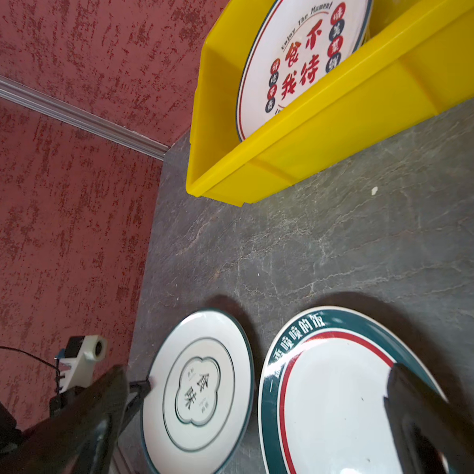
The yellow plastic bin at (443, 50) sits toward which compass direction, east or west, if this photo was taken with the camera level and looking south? west
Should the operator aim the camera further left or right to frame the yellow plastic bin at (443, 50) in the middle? right
